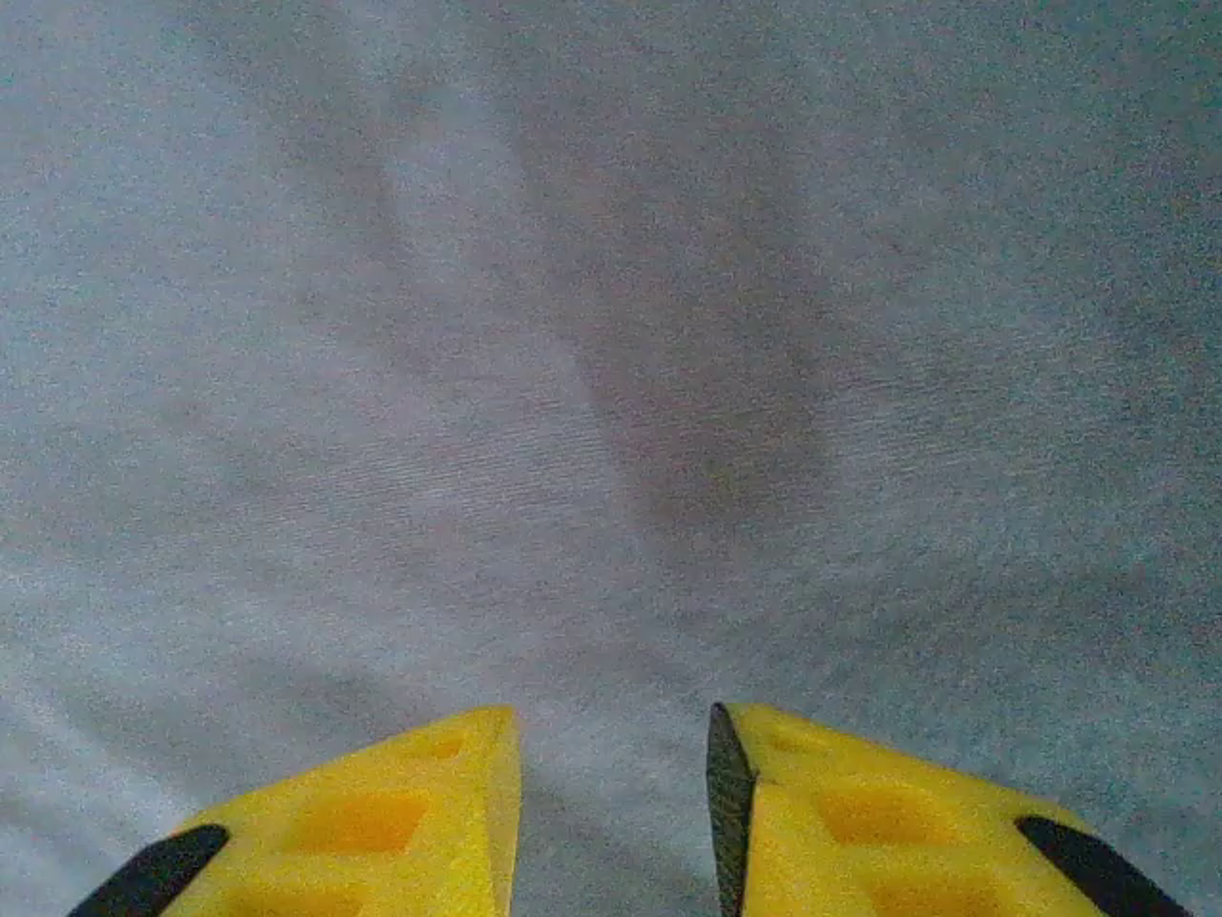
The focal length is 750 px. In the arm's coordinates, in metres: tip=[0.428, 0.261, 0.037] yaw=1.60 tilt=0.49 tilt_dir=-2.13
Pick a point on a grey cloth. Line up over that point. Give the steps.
Grey cloth: at (604, 367)
Going straight down, the gripper lands at: (665, 677)
Gap right in the picture ~ -0.008 m
Gap up in the picture ~ 0.045 m
Picture right, in the arm's axes = (cos(yaw), sin(yaw)) = (cos(1.60), sin(1.60)) = (-0.029, 1.000)
Picture up, in the arm's axes = (-sin(yaw), cos(yaw)) = (-1.000, -0.029)
Move = gap right * picture right + gap up * picture up = -0.008 * (-0.029, 1.000) + 0.045 * (-1.000, -0.029) = (-0.045, -0.009) m
Target = tip + move = (0.428, 0.261) + (-0.045, -0.009) = (0.383, 0.252) m
Distance to move = sqrt((-0.045)**2 + (-0.009)**2) = 0.046 m
Already lined up (within 0.02 m)? 0.046 >= 0.02, so no
